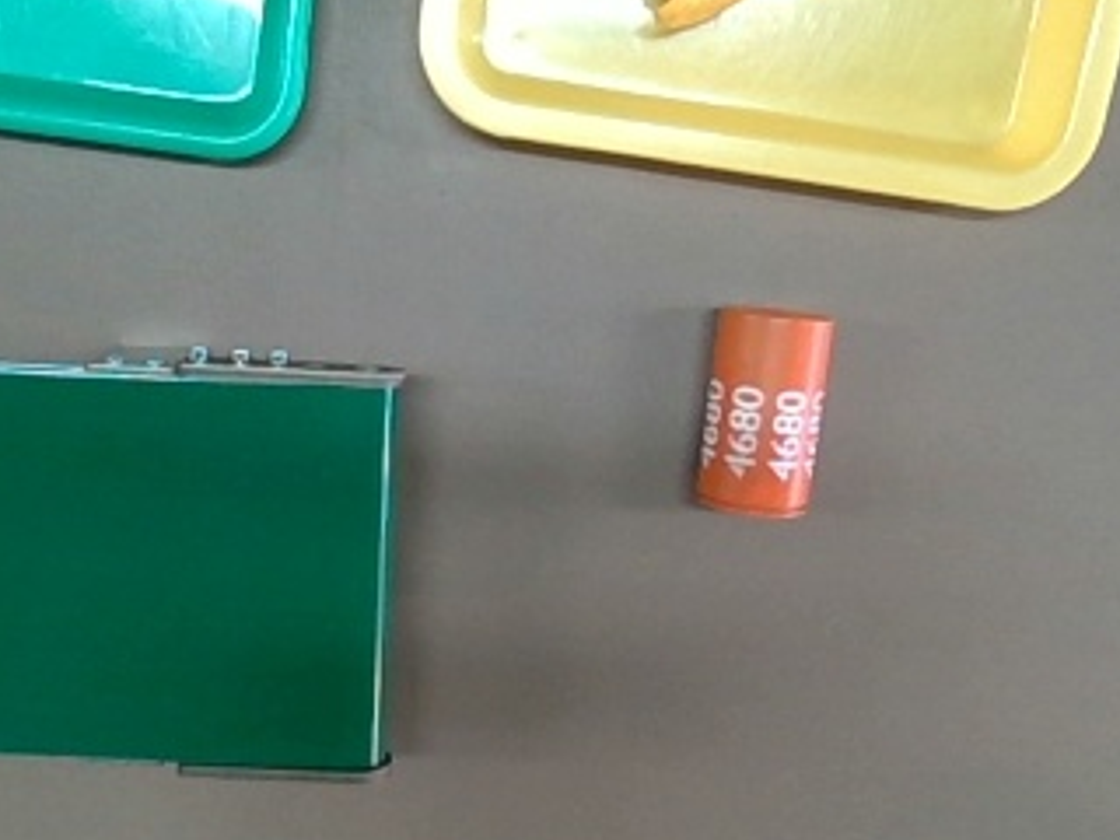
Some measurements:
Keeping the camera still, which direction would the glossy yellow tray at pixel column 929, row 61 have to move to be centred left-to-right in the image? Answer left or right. left
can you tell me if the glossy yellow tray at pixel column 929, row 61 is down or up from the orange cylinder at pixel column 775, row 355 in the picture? up
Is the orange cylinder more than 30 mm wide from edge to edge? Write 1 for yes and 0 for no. 1
